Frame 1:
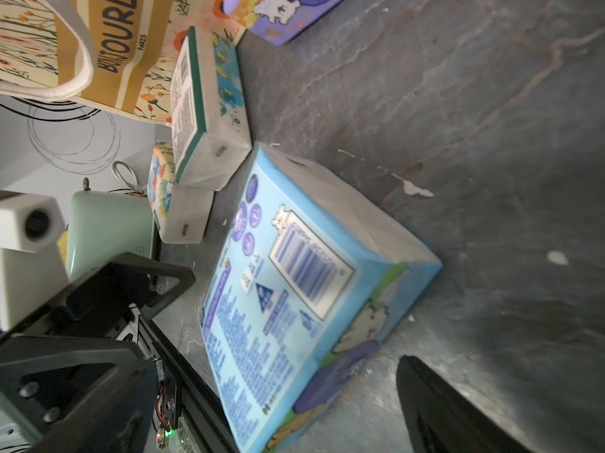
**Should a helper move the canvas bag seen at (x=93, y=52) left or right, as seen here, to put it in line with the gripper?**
Right.

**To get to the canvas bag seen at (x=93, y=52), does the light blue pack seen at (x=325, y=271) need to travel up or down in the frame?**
Up.

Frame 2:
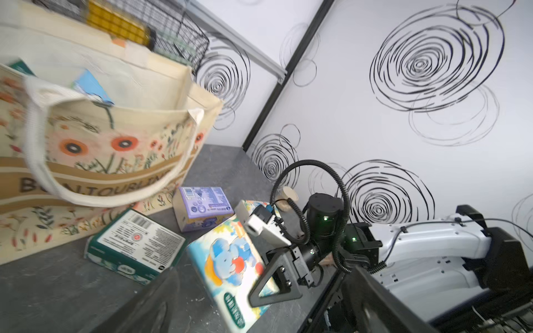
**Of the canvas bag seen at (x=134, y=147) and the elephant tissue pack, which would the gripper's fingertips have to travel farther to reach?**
The canvas bag.

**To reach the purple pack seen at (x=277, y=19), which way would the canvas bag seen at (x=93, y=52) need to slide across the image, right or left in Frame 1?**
Right.

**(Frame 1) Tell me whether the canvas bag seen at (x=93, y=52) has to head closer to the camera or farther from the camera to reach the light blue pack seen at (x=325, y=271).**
Closer.

